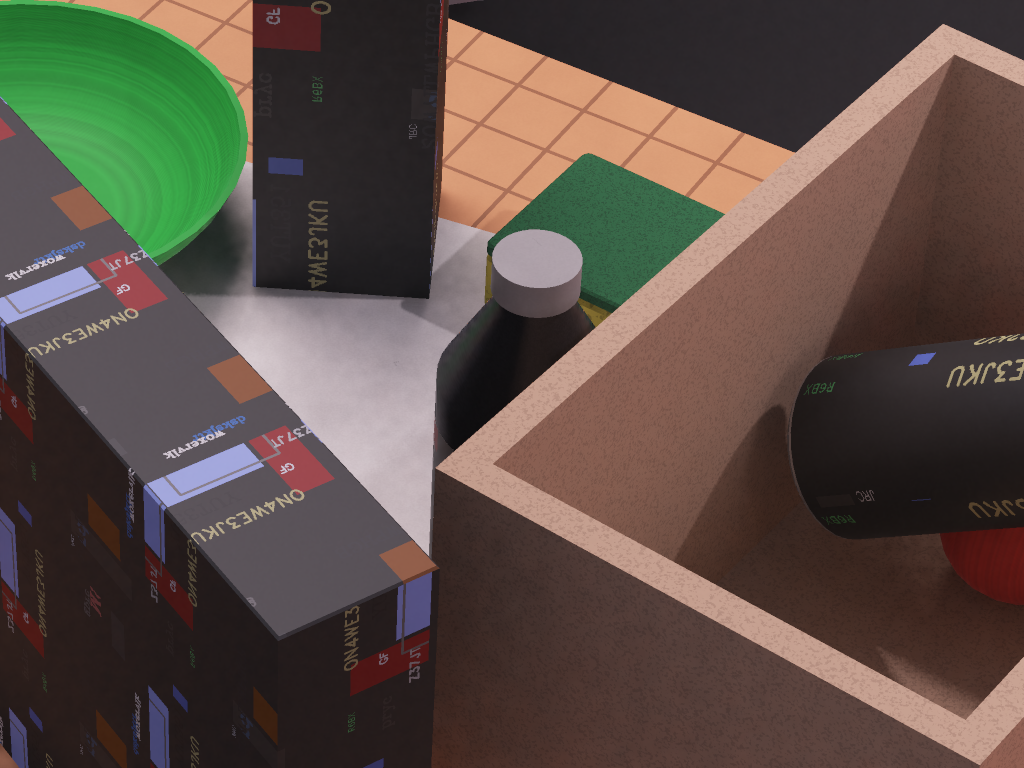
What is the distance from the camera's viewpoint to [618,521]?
1352 millimetres

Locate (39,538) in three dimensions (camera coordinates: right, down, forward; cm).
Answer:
(-15.1, 4.9, 127.3)

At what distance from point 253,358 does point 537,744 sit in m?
0.295

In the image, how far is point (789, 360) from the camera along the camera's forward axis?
1416 millimetres

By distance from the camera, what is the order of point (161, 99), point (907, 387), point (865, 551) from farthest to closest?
point (161, 99) > point (865, 551) > point (907, 387)

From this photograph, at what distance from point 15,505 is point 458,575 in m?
0.144

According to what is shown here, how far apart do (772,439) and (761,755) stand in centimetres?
23.2

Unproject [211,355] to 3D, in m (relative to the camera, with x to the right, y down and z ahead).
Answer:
(-0.092, -0.009, 1.224)

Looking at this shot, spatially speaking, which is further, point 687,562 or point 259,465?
point 687,562

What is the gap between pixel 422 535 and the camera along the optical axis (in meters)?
1.468

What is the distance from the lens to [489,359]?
4.364 ft

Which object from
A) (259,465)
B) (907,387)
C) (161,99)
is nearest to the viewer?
(259,465)

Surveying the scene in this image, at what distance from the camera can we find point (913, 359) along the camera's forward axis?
1.377 m

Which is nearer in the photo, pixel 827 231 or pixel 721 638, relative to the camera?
pixel 721 638

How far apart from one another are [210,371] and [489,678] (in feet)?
0.486

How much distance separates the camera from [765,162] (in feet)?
5.384

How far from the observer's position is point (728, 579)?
145.3cm

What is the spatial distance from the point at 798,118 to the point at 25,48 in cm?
108.8

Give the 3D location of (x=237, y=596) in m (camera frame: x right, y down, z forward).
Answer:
(-0.079, 0.061, 1.150)

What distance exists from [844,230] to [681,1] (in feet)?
4.436

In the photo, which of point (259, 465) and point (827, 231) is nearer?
point (259, 465)

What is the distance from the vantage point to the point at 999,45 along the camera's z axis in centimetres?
271.9

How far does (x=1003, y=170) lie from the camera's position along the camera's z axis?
1433 mm
